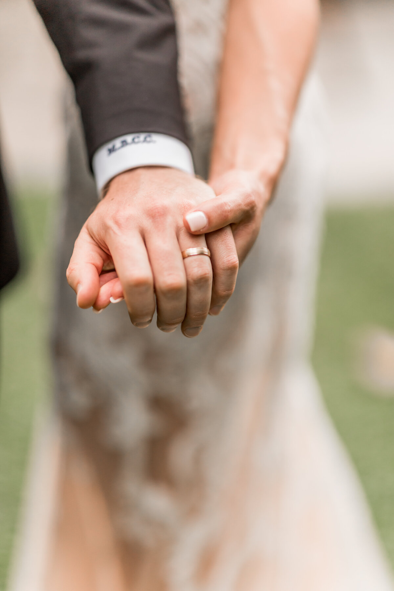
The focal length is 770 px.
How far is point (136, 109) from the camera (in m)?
0.617
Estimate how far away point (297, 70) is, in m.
0.732
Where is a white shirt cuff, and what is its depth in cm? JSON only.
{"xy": [139, 156], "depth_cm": 61.4}
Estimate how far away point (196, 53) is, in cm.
81.9
